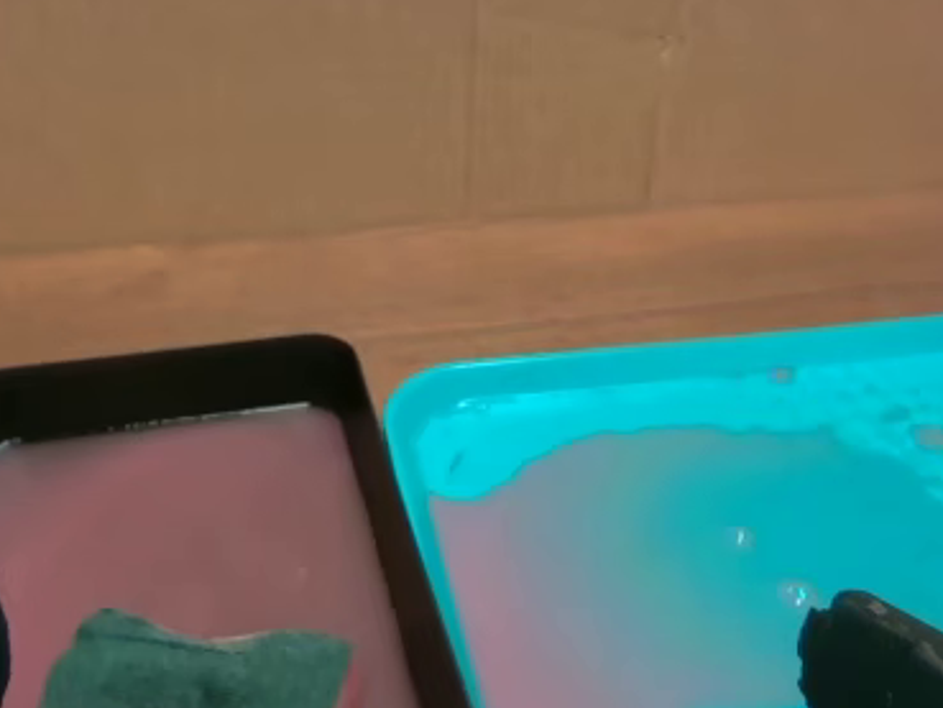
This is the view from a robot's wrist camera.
Q: Vertically, in the tool's frame, how far is it from the tool tip's line to the green sponge @ (236, 699) in cm? A rough figure will do. Spell it out.
A: down thirteen centimetres
Q: depth of the green sponge @ (236, 699)
Answer in cm. A rough figure will do. Spell it out.
A: twenty-five centimetres
Q: How far across, left or right, is the green sponge @ (236, 699) from the jaws in cm? A rough figure will do. Spell it out.
A: left five centimetres
